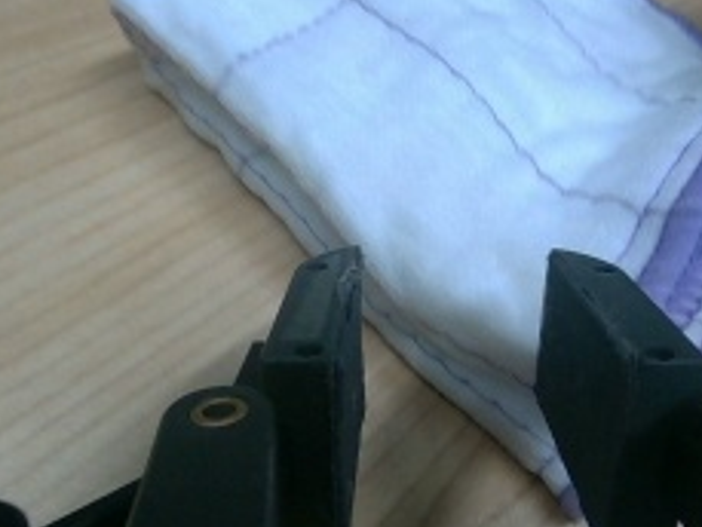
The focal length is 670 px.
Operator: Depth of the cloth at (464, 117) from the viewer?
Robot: 5.3in
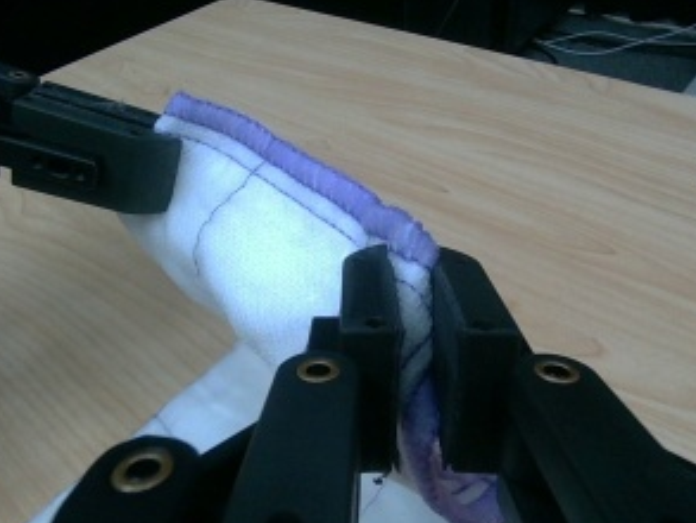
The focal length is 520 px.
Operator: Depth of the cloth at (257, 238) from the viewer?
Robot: 4.5in
